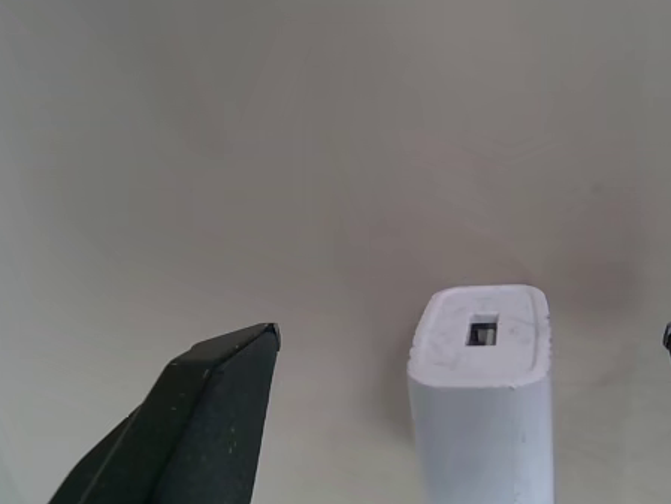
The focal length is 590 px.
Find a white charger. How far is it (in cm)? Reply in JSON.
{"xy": [480, 358], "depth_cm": 10.3}
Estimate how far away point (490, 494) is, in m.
0.105
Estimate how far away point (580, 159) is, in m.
0.109
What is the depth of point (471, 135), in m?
0.111
